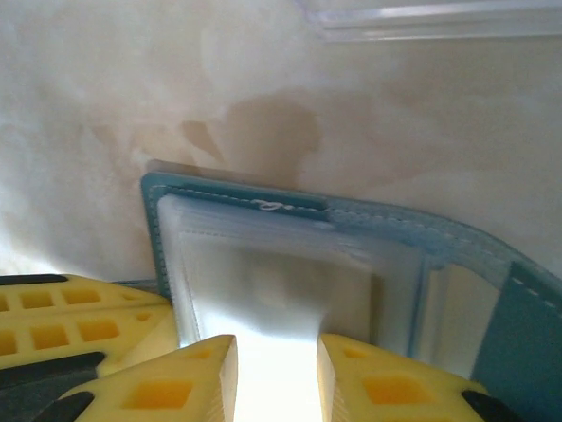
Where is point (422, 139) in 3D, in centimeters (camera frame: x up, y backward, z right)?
(1.4, -7.5, 2.8)

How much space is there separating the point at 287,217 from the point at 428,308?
0.037 meters

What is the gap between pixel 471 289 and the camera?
7.6 centimetres

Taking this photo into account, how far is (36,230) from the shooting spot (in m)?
0.157

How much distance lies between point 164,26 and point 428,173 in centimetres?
7.1

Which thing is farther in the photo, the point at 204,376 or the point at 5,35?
the point at 5,35

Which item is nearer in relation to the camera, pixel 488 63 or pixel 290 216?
pixel 488 63

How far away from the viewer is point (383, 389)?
71 mm

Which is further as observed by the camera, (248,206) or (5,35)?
(5,35)

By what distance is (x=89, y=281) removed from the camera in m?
0.123

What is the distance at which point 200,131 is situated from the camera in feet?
0.322

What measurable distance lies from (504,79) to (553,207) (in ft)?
0.084

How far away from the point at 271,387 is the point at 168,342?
1.40 inches

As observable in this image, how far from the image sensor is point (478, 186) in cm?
7.4

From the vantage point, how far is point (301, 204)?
0.296 ft

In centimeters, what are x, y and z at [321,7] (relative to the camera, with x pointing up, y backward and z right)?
(4.0, -7.3, 0.8)

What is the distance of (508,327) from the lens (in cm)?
7.4
